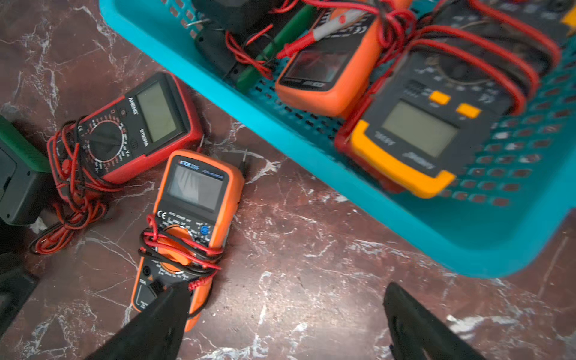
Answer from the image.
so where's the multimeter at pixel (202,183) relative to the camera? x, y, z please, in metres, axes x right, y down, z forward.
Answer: (-0.082, 0.005, 0.208)
